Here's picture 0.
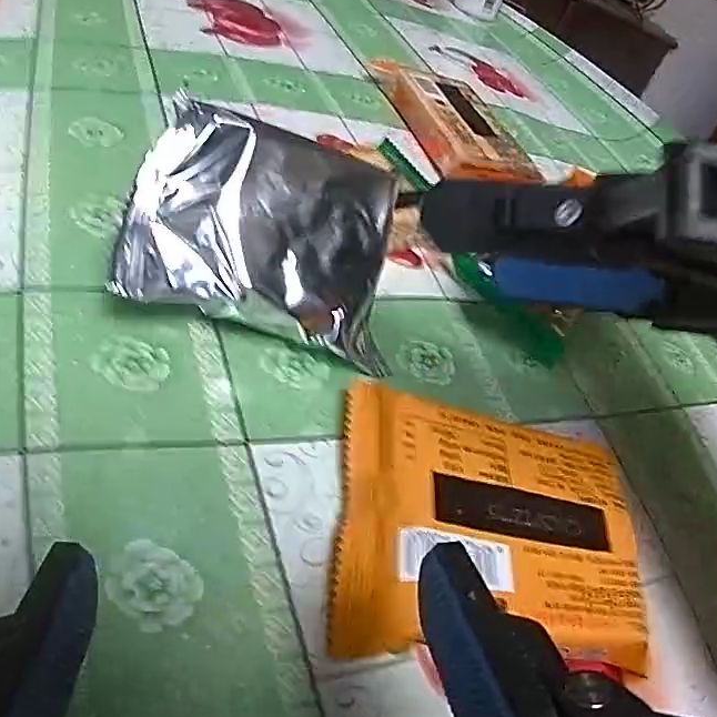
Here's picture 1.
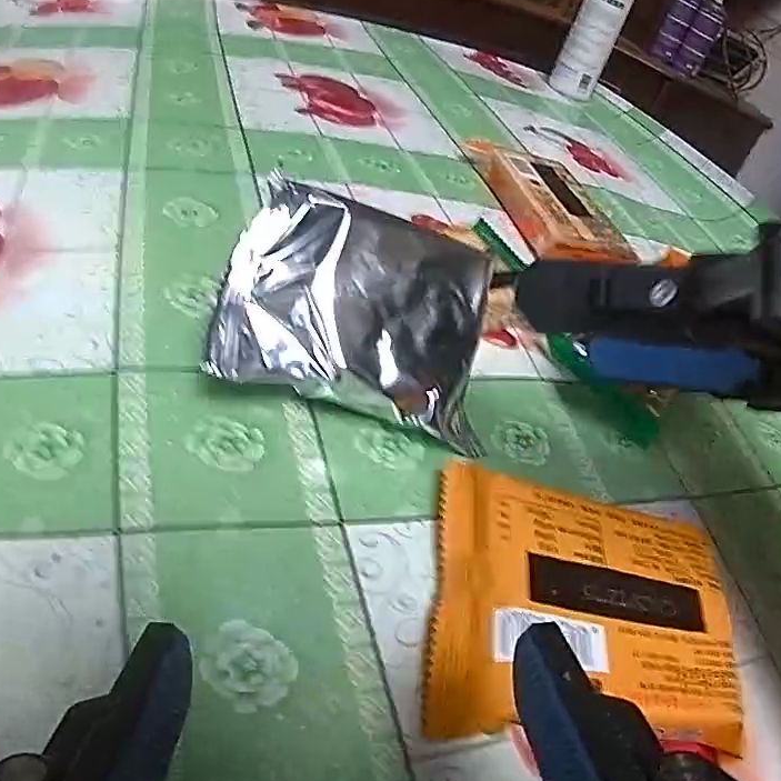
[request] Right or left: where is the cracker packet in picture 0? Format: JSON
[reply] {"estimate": "right"}
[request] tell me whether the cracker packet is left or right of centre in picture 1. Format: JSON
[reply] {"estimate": "right"}
